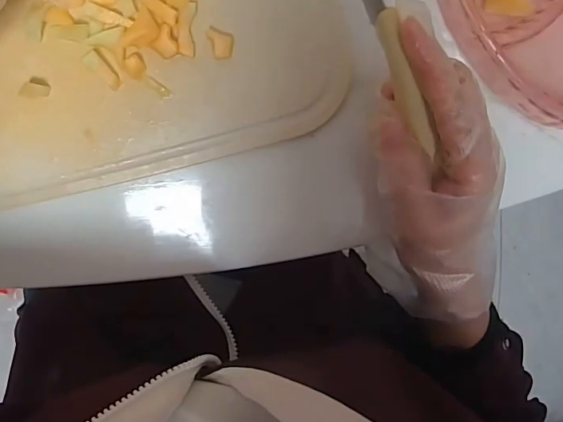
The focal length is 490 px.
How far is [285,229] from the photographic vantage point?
320 millimetres

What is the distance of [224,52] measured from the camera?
27.2 cm

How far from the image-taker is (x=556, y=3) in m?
0.28

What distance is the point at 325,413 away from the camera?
0.620 feet

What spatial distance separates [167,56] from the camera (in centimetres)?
26.6

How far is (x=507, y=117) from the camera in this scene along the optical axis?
1.015 feet

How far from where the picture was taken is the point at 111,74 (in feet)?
0.88
